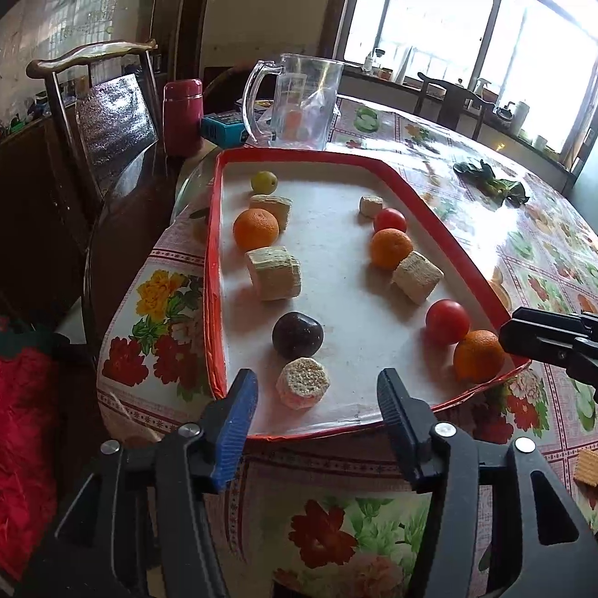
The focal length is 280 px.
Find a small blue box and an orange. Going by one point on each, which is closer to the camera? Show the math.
Small blue box: at (224, 129), depth ≈ 33.2 cm
Orange: at (255, 227), depth ≈ 19.8 cm
Depths: 19.8 < 33.2
Closer to the camera: orange
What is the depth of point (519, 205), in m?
0.434
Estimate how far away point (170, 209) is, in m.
0.287
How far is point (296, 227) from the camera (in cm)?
24.5
